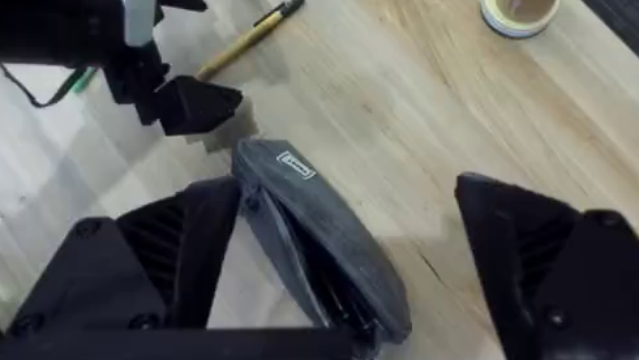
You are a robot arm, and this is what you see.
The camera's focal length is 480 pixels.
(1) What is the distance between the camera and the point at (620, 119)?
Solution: 18.8in
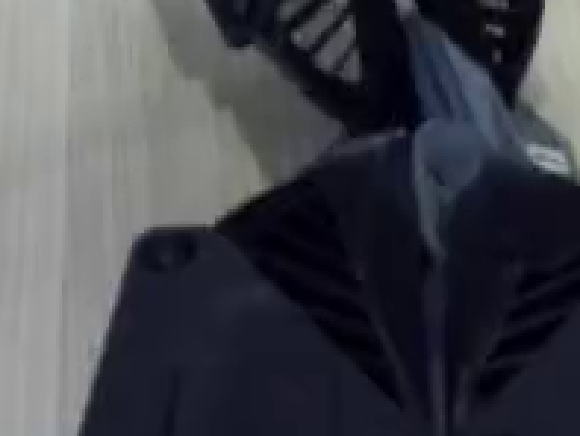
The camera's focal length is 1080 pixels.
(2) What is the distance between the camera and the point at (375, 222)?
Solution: 6.1in
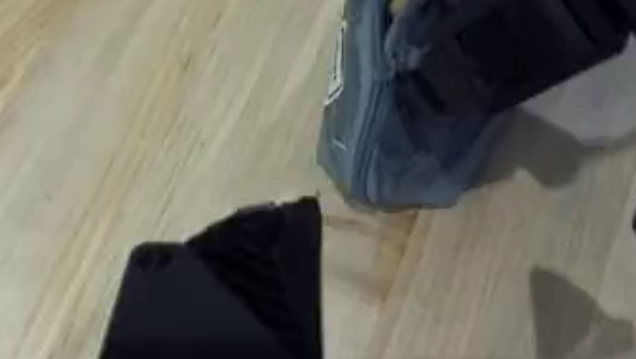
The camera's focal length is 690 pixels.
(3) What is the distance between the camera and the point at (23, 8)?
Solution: 15.5in
